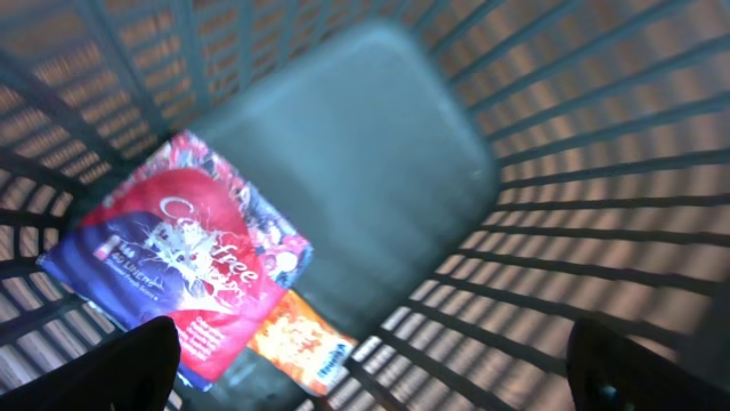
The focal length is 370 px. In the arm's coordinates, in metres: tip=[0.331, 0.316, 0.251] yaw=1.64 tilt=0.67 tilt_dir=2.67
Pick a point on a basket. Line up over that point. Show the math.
Basket: pixel (480, 140)
Spot straight below the gripper: (269, 278)
Gap right in the image ≈ 0.217 m
Gap up in the image ≈ 0.133 m
Image right, in the arm's axes = (cos(yaw), sin(yaw)) = (cos(1.64), sin(1.64)) = (-0.069, 0.998)
Image up, in the arm's axes = (-sin(yaw), cos(yaw)) = (-0.998, -0.069)
Move = gap right × image right + gap up × image up = 0.217 × (-0.069, 0.998) + 0.133 × (-0.998, -0.069) = (-0.148, 0.207) m
Goal = tip + move = (0.331, 0.316) + (-0.148, 0.207) = (0.183, 0.523) m
Distance to move = √((-0.148)² + 0.207²) = 0.254 m
Lined up before the move (within 0.02 m)? 0.254 ≥ 0.02, so no
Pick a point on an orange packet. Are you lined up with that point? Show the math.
Orange packet: pixel (298, 341)
Spot straight below the gripper: (269, 278)
Gap right in the image ≈ 0.026 m
Gap up in the image ≈ -0.051 m
Image right, in the arm's axes = (cos(yaw), sin(yaw)) = (cos(1.64), sin(1.64)) = (-0.069, 0.998)
Image up, in the arm's axes = (-sin(yaw), cos(yaw)) = (-0.998, -0.069)
Move = gap right × image right + gap up × image up = 0.026 × (-0.069, 0.998) + (-0.051) × (-0.998, -0.069) = (0.049, 0.029) m
Goal = tip + move = (0.331, 0.316) + (0.049, 0.029) = (0.380, 0.345) m
Distance to move = √(0.049² + 0.029²) = 0.057 m
Lined up (within 0.02 m)? 0.057 ≥ 0.02, so no
